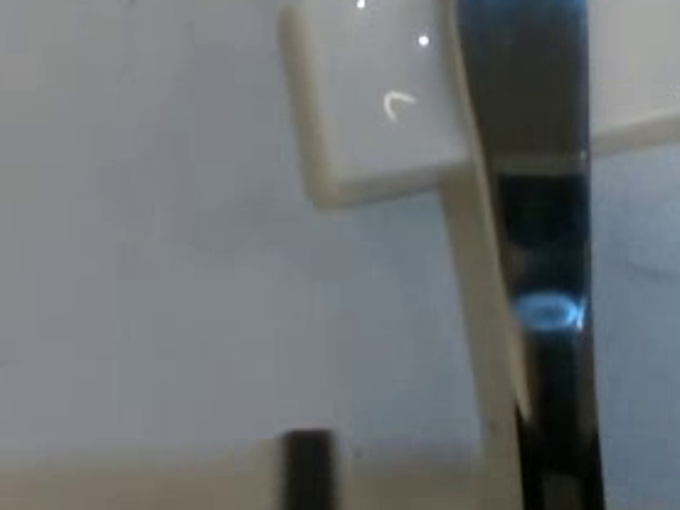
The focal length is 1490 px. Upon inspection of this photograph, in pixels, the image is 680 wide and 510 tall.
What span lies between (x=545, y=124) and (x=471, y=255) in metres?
0.023

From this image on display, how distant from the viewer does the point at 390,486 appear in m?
0.216

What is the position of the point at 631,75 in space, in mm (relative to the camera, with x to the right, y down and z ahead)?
(41, -25, 211)

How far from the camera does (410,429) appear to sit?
8.53 inches

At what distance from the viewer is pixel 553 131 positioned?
0.677ft

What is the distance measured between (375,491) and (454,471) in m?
0.012

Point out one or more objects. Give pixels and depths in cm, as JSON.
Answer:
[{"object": "knife", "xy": [523, 20], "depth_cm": 20.6}]

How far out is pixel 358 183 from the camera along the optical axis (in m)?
0.216

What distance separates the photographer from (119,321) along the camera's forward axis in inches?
8.72

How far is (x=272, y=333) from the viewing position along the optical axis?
0.720ft

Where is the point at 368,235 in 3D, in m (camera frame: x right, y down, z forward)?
(0.004, -0.003, 0.219)

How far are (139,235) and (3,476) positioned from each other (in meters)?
0.041

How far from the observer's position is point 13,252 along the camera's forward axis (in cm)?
22.4

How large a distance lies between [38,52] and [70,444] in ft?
0.196

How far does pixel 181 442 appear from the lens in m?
0.220
